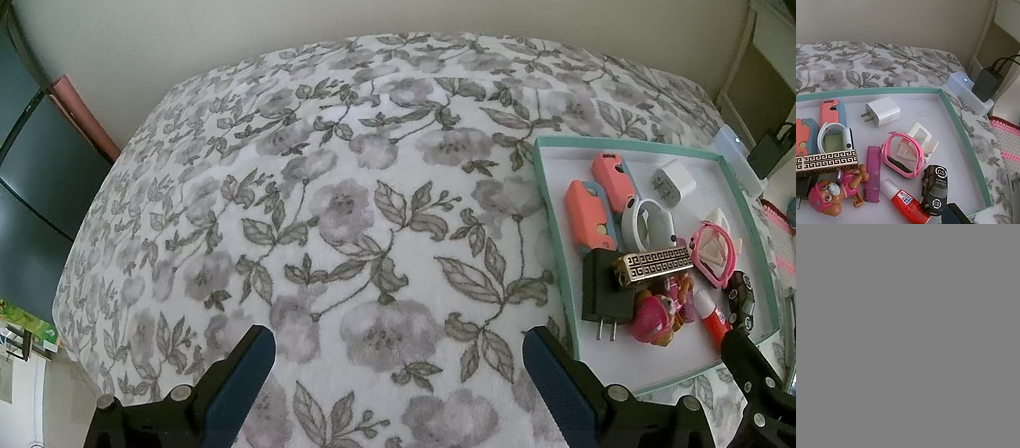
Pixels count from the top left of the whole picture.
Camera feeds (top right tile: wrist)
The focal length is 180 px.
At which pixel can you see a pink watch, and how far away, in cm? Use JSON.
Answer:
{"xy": [902, 156], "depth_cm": 24.6}

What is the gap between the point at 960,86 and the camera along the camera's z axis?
1.277 feet

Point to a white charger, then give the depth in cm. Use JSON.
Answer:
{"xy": [882, 115], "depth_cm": 26.8}

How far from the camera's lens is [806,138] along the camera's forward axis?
8.49 inches

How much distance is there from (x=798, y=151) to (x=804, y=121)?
54mm

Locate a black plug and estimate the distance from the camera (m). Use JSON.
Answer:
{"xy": [796, 186], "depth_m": 0.162}

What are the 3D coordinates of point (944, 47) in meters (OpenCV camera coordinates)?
(0.134, -0.226, 0.584)

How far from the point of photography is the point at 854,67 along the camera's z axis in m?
0.39

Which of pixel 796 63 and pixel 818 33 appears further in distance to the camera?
pixel 818 33

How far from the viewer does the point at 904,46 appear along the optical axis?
1.691 feet

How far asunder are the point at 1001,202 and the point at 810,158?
0.979ft

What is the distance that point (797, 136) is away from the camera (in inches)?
8.41

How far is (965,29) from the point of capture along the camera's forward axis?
0.54 meters

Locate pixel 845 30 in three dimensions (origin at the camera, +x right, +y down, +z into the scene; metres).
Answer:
(-0.178, -0.266, 0.494)

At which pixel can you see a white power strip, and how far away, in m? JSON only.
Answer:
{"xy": [970, 92], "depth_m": 0.375}

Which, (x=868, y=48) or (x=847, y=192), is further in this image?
(x=868, y=48)

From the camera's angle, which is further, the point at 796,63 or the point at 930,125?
the point at 796,63

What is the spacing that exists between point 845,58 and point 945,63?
27.3cm

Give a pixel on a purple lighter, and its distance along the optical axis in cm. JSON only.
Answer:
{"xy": [873, 176], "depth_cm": 21.3}

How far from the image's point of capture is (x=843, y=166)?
181 millimetres

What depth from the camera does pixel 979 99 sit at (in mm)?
367

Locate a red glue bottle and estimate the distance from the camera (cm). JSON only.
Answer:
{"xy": [906, 205], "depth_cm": 18.7}

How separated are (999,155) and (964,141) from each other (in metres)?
0.10
